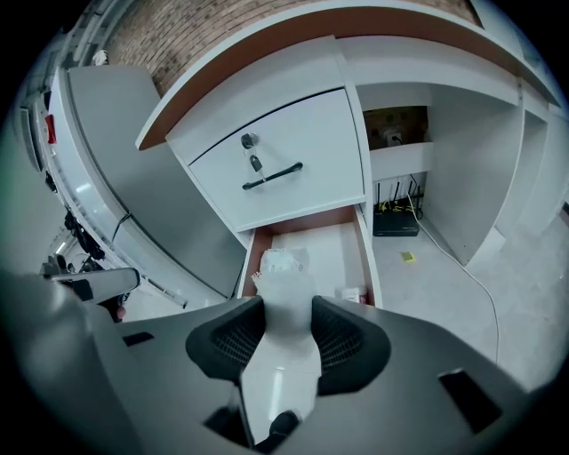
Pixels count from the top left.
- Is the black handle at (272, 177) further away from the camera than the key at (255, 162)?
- Yes.
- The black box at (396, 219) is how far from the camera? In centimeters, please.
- 70.8 centimeters or so.
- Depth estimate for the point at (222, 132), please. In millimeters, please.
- Estimated at 189 millimeters.
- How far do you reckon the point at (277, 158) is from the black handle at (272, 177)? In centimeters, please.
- It's about 3.6 centimeters.
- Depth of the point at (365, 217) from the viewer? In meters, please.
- Approximately 0.285 meters.
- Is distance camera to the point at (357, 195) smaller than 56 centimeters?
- Yes.
